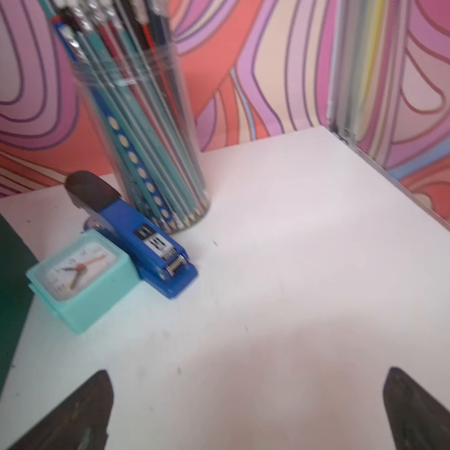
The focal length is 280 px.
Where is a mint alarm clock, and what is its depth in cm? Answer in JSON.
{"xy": [87, 276], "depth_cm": 21.3}
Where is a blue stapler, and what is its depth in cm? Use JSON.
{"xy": [159, 257], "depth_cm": 21.3}
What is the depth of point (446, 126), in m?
0.29
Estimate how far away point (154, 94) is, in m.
0.21
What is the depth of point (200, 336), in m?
0.20
